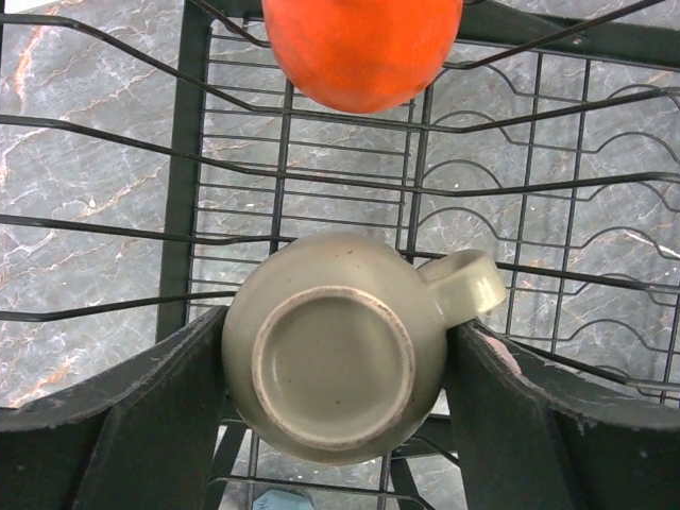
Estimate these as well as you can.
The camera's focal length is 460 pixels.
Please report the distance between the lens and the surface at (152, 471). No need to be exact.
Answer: The surface at (152, 471) sits about 8 centimetres away.
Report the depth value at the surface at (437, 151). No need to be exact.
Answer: 34 centimetres, roughly.
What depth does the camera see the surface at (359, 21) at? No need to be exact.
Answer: About 11 centimetres from the camera.
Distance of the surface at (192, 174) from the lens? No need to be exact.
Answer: 33 centimetres from the camera.
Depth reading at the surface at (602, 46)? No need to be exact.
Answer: The camera is 31 centimetres from the surface at (602, 46).
